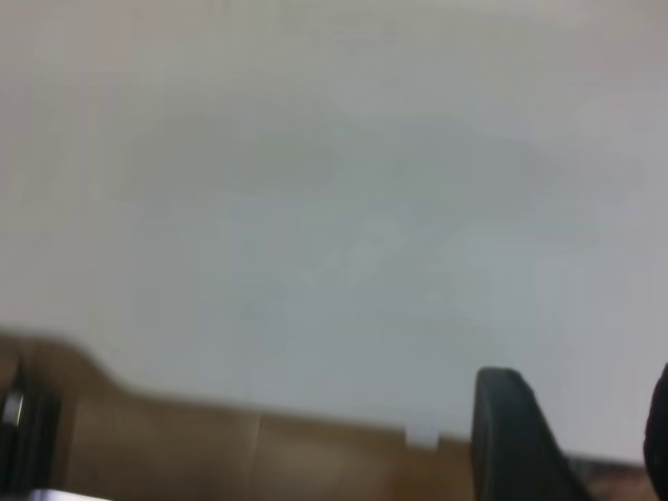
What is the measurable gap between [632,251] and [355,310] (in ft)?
0.59

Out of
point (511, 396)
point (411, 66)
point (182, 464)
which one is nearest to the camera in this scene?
point (511, 396)

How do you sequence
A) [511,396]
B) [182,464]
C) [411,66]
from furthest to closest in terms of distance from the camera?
[411,66]
[182,464]
[511,396]

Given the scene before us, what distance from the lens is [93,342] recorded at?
0.40 metres

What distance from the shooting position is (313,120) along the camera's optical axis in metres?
0.44

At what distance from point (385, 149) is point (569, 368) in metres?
0.18

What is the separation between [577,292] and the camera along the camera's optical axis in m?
0.41

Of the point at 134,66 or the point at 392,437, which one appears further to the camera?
the point at 134,66

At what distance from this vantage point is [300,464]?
0.38 m

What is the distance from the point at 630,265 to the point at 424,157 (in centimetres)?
14.7

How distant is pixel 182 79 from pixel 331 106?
0.345 ft

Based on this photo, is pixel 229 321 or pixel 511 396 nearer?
pixel 511 396

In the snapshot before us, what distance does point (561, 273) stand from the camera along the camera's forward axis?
16.17 inches

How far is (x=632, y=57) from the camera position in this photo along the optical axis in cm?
44.5

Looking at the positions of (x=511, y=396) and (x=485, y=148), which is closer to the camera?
(x=511, y=396)

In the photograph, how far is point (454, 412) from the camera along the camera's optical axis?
39.0 cm

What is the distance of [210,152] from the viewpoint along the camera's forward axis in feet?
1.42

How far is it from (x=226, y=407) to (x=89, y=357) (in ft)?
0.30

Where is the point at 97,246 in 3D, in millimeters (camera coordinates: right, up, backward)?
(-154, 3, -419)

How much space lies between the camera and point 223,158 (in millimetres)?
432

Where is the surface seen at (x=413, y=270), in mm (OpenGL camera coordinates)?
(51, -13, -413)

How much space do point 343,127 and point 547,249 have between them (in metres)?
0.16

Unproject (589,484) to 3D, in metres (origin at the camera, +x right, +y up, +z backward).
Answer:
(0.149, -0.137, -0.378)
